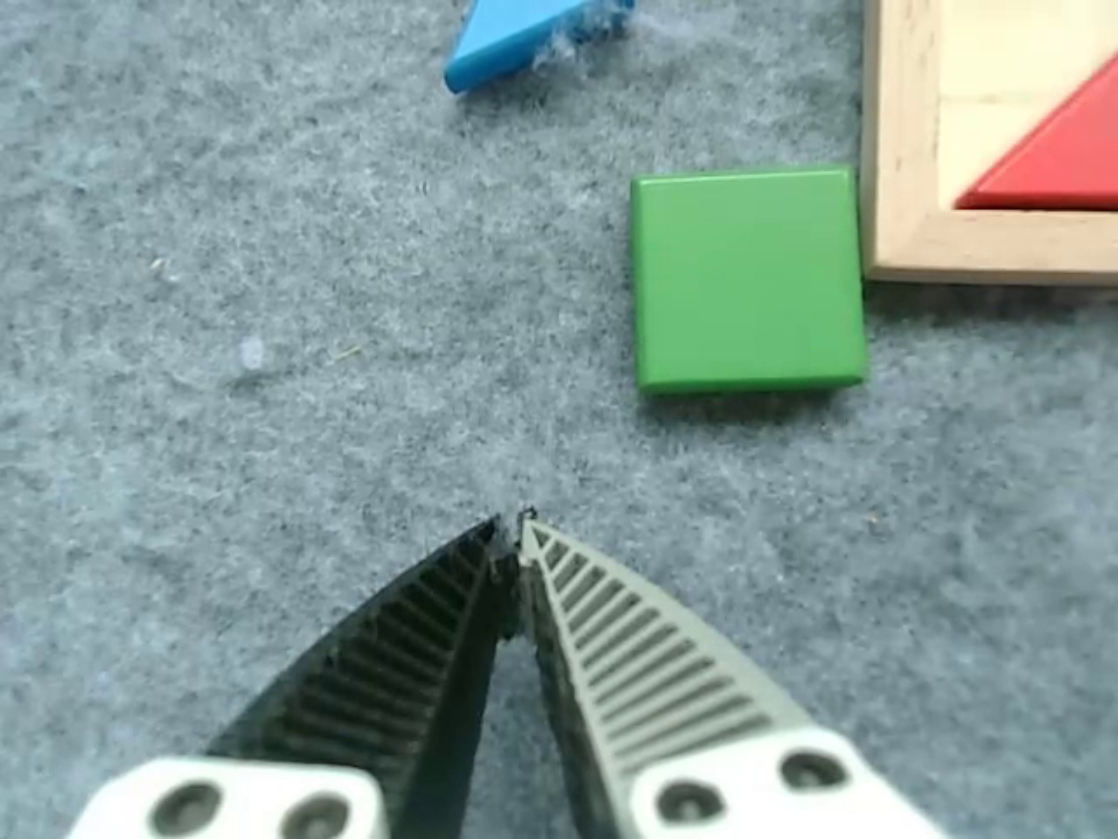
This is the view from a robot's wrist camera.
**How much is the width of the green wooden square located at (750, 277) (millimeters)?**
35

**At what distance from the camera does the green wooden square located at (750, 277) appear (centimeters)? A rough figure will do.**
12

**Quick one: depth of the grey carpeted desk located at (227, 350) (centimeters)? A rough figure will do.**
14

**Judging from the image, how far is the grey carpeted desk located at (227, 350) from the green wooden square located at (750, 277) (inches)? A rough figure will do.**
4

